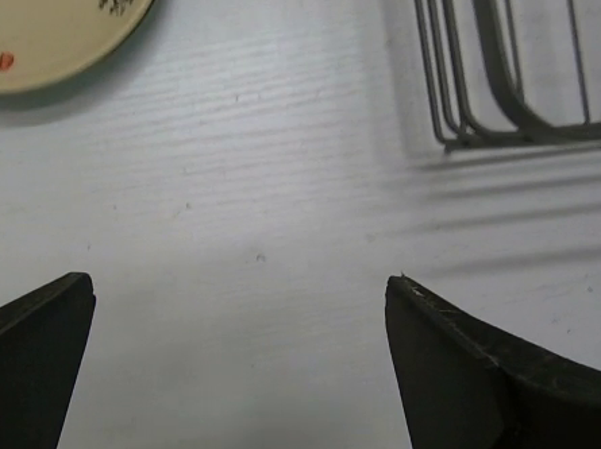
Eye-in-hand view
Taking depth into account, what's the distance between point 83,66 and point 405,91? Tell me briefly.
The 3D distance between point 83,66 and point 405,91 comes to 0.152 m.
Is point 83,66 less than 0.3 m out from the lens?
Yes.
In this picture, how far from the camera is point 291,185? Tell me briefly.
The depth of point 291,185 is 0.256 m.
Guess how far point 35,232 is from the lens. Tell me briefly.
Looking through the camera, point 35,232 is about 0.238 m away.
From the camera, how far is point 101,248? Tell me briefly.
The depth of point 101,248 is 0.242 m.
